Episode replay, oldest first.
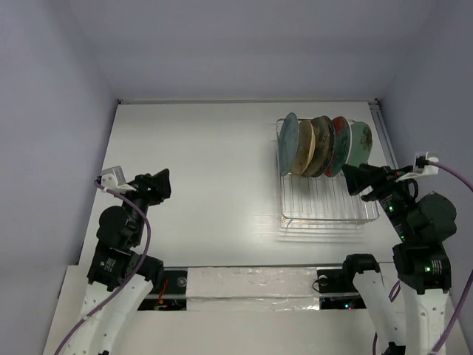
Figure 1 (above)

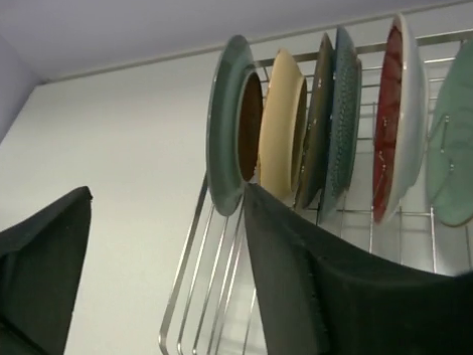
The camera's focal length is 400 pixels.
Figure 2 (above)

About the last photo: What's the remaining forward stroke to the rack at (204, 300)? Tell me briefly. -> 3.2 inches or so.
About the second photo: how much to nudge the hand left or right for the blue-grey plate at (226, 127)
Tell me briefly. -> About 2.1 inches right.
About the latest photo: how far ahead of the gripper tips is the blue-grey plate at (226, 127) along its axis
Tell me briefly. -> 7.3 inches forward.
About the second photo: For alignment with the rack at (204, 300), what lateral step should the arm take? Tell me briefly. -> Roughly 1.4 inches right.
